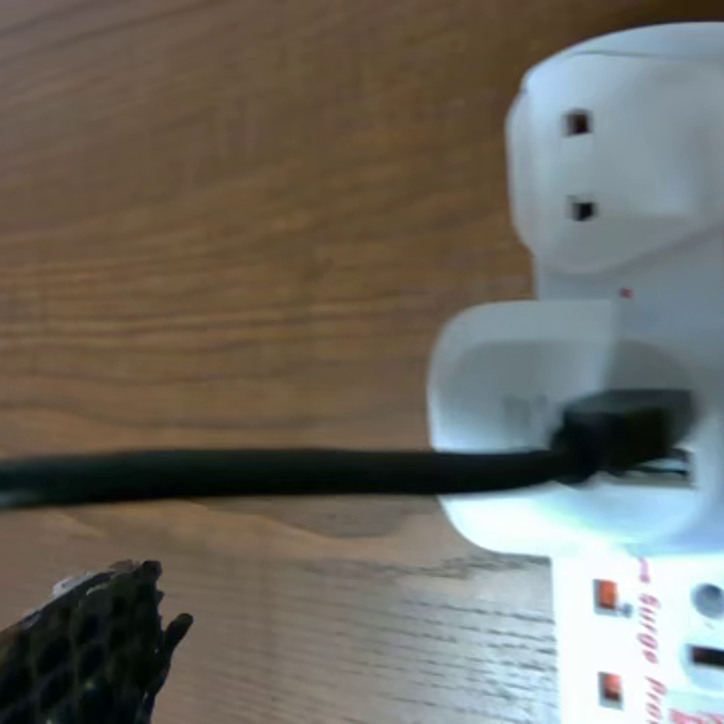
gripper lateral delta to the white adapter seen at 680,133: right: 4.6 centimeters
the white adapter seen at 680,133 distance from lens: 13.5 centimeters
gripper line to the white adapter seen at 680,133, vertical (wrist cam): up: 5.8 centimeters
